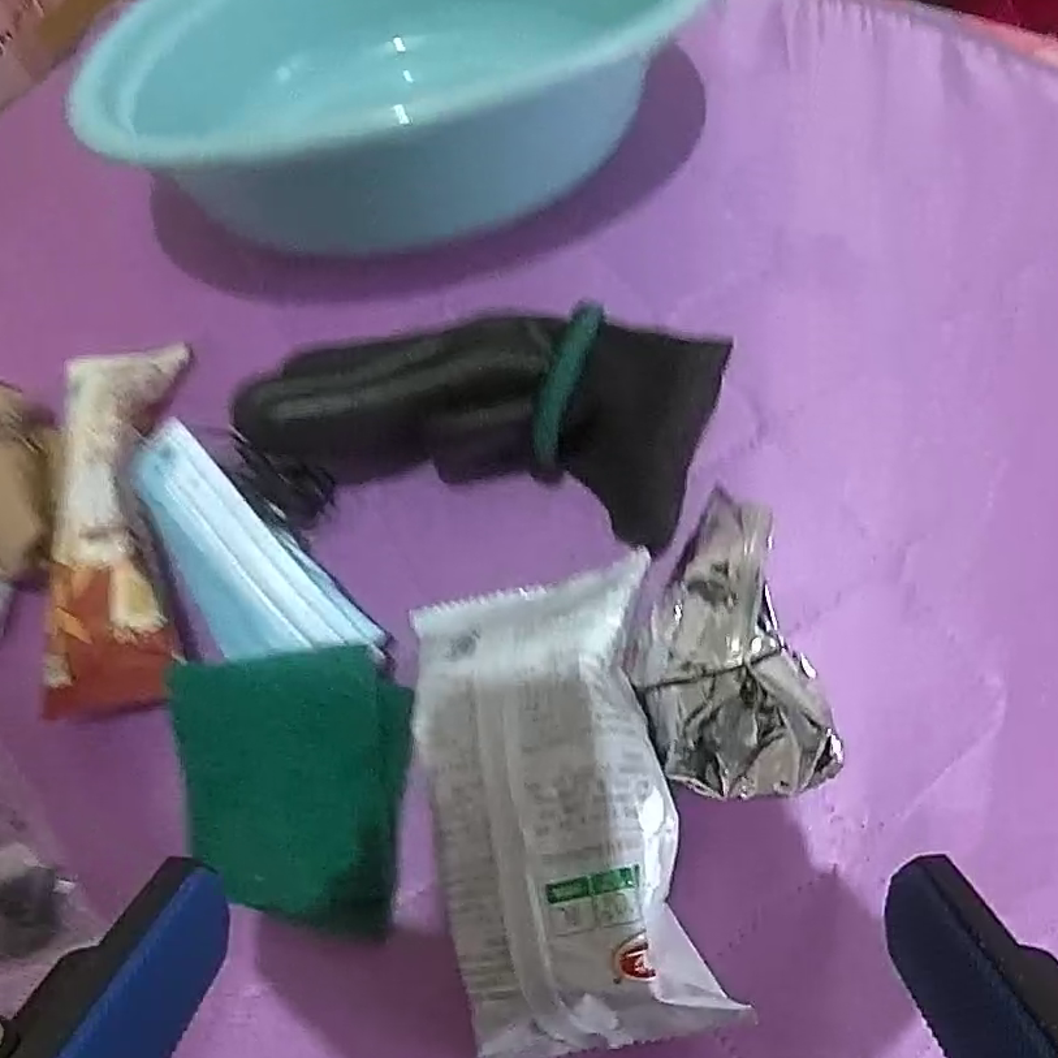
Is the blue face mask neither right of the centre nor in the exact middle of the photo?

yes

From the camera's view, is the claim 'the foil pouch is not right of the blue face mask' mistaken?

yes

Would cropping away the left half of the photo leave the foil pouch in it?

yes

